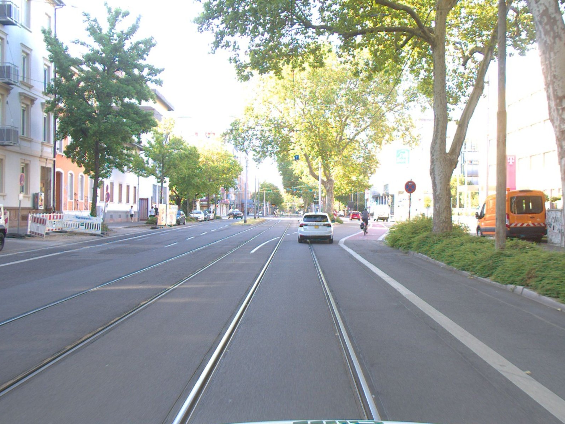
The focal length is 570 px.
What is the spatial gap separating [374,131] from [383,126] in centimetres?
267

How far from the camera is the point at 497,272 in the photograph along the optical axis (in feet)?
41.7

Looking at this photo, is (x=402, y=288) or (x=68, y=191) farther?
(x=68, y=191)

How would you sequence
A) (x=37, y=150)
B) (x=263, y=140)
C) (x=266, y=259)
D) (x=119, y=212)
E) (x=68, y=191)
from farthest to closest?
(x=263, y=140), (x=119, y=212), (x=68, y=191), (x=37, y=150), (x=266, y=259)

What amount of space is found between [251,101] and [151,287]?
56400 mm

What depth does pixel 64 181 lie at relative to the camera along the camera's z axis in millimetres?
43188

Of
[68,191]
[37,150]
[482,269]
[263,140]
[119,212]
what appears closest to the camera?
[482,269]

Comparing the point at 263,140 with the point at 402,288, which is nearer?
the point at 402,288

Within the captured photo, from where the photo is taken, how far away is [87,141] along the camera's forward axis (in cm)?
3504

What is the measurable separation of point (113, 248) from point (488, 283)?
1560cm

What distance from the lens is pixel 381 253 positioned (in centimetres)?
2090

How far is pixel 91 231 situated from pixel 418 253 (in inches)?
820

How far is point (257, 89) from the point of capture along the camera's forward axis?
7063 centimetres

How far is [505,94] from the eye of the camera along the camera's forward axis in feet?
46.1

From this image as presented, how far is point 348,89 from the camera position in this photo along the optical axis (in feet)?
203

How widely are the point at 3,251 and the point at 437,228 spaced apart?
639 inches

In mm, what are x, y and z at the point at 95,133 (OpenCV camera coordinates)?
(-11287, -4521, 34971)

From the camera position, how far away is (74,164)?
45.1 metres

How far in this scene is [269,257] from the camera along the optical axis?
1874 centimetres

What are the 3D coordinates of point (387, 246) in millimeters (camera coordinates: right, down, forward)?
(4683, 1477, 25178)

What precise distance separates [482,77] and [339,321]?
17552mm

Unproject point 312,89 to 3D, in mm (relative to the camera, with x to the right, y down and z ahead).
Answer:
(3150, -12113, 58860)

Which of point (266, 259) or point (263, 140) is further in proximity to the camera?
point (263, 140)
